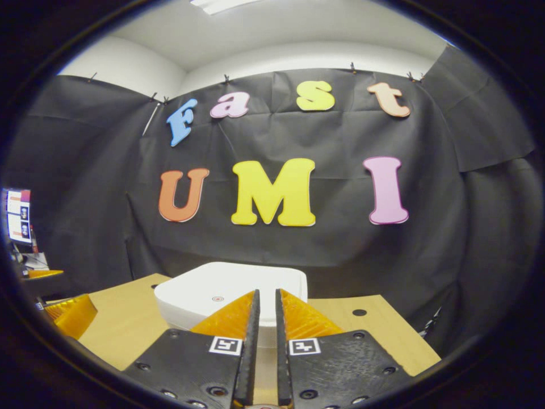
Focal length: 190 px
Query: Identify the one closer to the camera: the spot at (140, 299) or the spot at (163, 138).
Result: spot at (140, 299)
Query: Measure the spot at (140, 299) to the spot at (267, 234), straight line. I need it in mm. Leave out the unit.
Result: 639
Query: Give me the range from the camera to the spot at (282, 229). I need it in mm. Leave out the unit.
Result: 699
